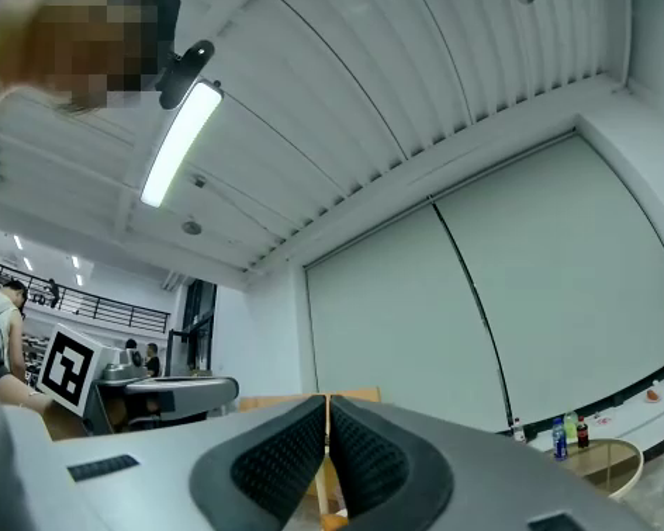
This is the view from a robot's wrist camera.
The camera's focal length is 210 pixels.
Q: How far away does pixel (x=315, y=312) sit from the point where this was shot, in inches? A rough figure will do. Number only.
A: 98
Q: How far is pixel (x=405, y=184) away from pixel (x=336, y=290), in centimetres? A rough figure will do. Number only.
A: 133
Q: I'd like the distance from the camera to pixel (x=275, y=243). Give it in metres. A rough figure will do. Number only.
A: 2.87
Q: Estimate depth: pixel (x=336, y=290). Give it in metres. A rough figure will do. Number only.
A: 2.41
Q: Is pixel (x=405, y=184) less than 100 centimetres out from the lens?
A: no
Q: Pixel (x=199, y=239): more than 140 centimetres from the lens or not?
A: yes
